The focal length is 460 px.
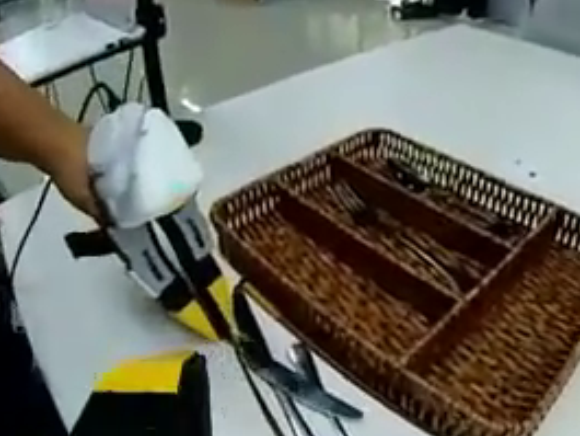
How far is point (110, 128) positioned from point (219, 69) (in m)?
3.286

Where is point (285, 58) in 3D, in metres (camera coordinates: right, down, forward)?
(-0.077, -1.209, 3.453)

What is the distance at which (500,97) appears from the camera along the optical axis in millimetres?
738

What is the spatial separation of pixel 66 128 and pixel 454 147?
1.639ft

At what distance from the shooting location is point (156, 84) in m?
0.911

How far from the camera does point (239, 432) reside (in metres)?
0.330

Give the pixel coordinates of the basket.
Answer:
(565,347)

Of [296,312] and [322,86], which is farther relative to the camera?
[322,86]

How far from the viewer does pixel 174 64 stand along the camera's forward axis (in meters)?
3.575

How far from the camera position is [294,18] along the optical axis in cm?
439.3

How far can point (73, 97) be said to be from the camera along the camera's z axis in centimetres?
312.3

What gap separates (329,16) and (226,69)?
5.321 ft

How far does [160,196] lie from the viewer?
296mm

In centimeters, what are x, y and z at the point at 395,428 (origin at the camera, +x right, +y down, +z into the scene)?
(6.6, 15.7, 31.4)

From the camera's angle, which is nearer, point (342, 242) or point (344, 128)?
point (342, 242)

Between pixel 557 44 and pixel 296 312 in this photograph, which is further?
pixel 557 44

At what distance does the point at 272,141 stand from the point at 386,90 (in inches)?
10.00

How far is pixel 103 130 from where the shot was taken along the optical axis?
11.03 inches
